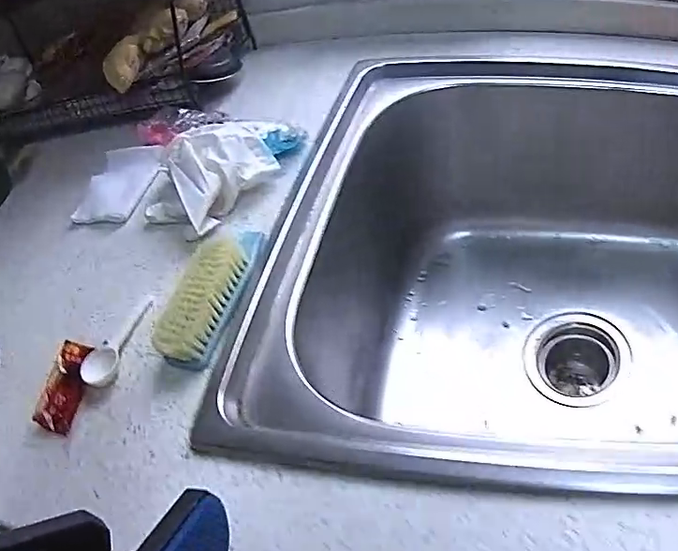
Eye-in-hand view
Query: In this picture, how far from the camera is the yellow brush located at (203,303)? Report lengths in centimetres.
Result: Roughly 34.8 centimetres
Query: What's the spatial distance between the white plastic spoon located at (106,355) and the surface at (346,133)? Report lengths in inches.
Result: Roughly 10.2 inches
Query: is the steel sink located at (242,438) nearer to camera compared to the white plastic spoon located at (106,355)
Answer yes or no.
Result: Yes
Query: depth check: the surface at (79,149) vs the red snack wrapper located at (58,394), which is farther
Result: The surface at (79,149)
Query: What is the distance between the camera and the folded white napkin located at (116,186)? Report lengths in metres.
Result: Roughly 0.503 metres
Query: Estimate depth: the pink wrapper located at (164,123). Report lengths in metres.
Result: Roughly 0.524 metres
